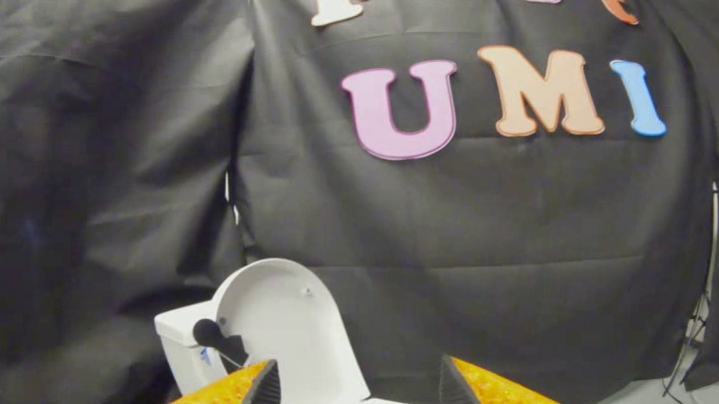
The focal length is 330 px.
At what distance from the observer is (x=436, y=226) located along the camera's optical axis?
2.563ft

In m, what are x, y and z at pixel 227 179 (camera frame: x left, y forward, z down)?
(0.370, 0.867, -0.081)

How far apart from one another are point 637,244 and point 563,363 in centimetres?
42.7

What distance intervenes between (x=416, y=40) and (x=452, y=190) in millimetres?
504

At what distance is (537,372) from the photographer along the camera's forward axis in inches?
26.65

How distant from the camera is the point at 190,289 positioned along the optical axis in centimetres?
66.4

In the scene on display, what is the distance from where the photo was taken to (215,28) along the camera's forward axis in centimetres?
82.8

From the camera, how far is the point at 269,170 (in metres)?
0.895

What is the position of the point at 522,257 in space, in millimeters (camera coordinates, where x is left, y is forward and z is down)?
(-401, 721, 148)

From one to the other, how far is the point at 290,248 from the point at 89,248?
0.528 metres

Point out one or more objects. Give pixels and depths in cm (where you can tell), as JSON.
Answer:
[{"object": "toilet lid", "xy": [289, 336], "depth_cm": 58.3}, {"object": "small dark knob", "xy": [208, 331], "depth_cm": 40.9}, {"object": "pale floor", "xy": [648, 401]}]

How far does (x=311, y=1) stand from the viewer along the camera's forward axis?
904 mm

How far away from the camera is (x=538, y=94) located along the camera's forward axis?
717mm

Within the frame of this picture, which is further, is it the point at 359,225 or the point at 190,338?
the point at 359,225

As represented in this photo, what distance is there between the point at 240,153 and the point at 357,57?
0.461 m

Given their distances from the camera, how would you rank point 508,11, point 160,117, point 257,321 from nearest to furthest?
point 257,321 < point 160,117 < point 508,11

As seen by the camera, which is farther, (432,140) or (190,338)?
(432,140)

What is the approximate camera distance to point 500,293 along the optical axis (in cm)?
72.6
